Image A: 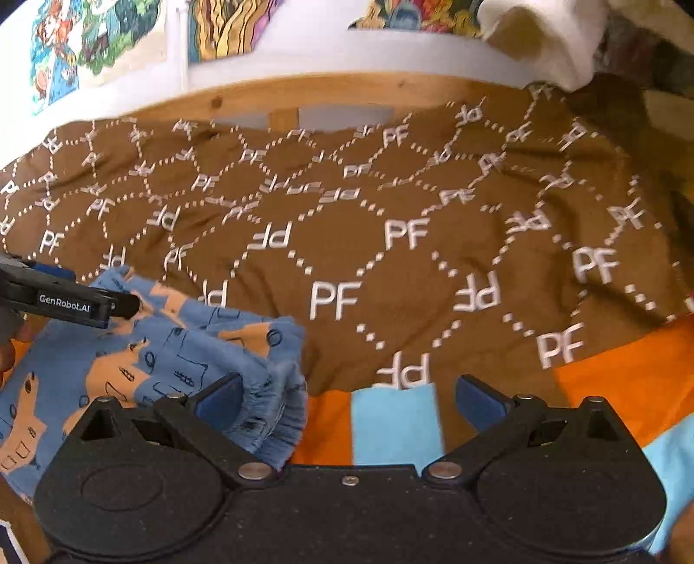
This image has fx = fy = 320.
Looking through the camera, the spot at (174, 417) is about 73 millimeters away.
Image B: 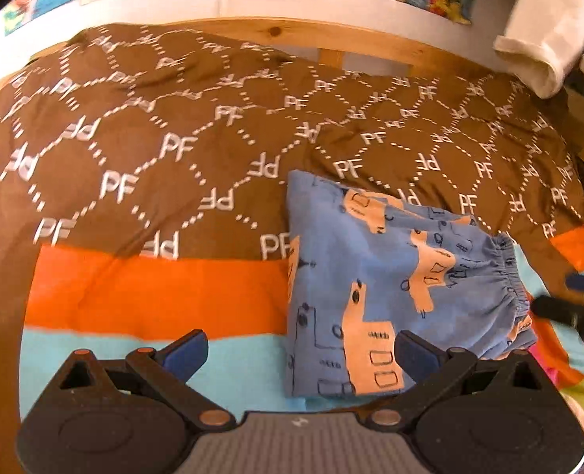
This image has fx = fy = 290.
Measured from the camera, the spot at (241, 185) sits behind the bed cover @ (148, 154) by 50 millimeters.
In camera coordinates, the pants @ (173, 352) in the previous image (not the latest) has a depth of 156 millimeters.
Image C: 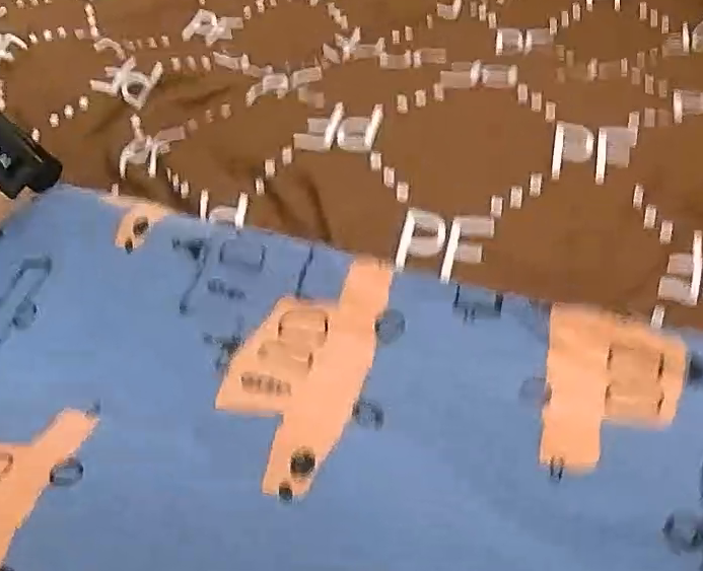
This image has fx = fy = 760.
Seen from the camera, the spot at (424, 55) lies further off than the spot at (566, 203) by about 140 millimeters.
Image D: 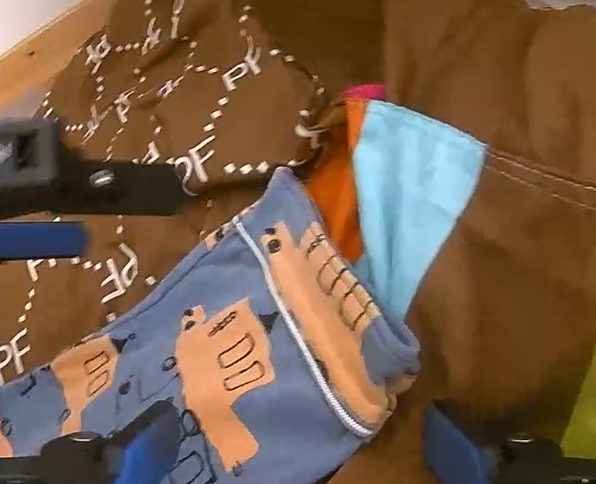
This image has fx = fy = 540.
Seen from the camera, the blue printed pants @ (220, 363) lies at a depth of 213 millimeters.
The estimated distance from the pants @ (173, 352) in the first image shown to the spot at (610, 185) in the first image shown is 334 millimeters.
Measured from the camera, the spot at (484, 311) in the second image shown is 194 millimeters away.
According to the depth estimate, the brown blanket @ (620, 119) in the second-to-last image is 302 millimeters from the camera.
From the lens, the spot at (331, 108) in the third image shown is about 332 millimeters away.
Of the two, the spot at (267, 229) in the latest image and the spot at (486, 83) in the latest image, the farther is the spot at (267, 229) in the latest image.
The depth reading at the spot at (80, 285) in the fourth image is 324 millimeters.
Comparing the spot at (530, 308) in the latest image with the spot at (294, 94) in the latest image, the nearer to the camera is the spot at (530, 308) in the latest image.
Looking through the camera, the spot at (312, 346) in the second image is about 171 millimeters away.
